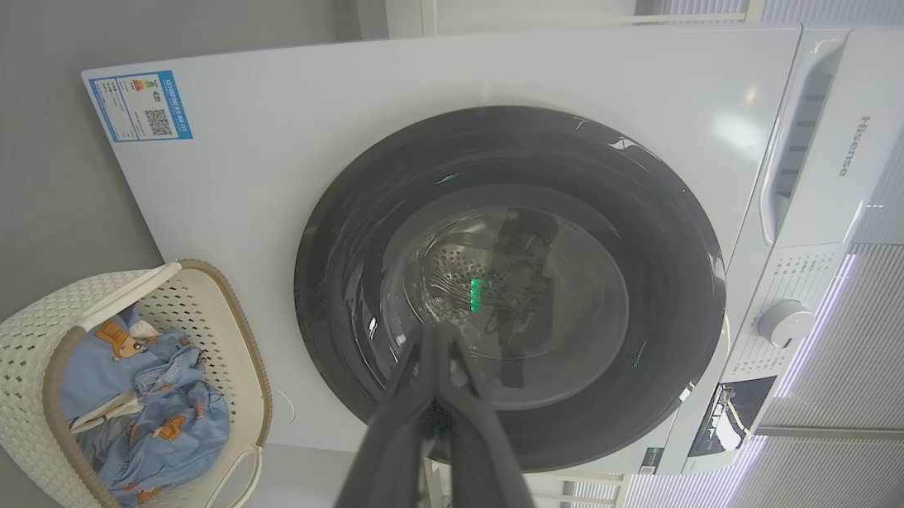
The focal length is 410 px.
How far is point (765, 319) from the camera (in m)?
0.436
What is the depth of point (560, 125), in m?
0.344
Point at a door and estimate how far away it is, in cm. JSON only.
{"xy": [348, 248], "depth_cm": 43.4}
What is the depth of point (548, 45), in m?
0.338
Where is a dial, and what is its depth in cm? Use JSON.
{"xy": [781, 321], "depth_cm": 42.2}
